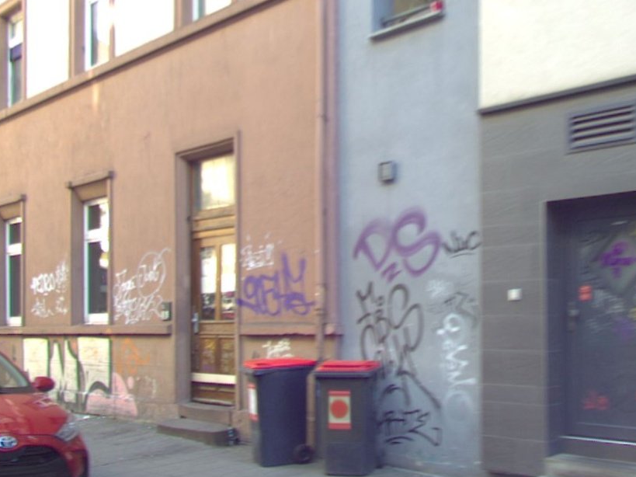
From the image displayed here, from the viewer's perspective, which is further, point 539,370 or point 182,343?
point 182,343

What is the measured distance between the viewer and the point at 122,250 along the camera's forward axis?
1131cm

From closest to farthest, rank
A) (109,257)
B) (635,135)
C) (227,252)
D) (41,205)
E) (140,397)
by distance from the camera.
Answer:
(635,135) → (227,252) → (140,397) → (109,257) → (41,205)

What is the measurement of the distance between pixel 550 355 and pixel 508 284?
0.69 m

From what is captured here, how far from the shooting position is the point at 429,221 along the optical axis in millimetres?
7434

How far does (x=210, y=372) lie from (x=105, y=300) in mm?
3570

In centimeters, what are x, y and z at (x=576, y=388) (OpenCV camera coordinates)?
(220, 123, 637)

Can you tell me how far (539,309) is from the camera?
6.40 meters

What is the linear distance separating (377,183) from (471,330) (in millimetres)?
1835

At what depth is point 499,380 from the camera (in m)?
6.59

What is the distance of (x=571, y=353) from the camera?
21.0 ft

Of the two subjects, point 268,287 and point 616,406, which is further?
point 268,287

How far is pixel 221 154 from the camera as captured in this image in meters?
10.0

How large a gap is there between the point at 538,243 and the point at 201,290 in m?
5.16

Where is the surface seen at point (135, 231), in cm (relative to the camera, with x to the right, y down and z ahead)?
(-254, -8, 1108)

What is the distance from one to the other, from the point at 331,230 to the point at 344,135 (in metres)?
0.98

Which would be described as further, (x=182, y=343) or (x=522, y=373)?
(x=182, y=343)

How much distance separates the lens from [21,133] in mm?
14020

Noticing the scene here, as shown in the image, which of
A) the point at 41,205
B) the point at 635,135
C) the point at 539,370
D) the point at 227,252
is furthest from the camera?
the point at 41,205

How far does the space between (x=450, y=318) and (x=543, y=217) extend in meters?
1.31

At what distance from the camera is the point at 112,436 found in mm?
10765

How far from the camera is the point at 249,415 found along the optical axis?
7870mm

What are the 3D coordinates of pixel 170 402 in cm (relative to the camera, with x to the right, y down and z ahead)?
(-194, 211, 1028)
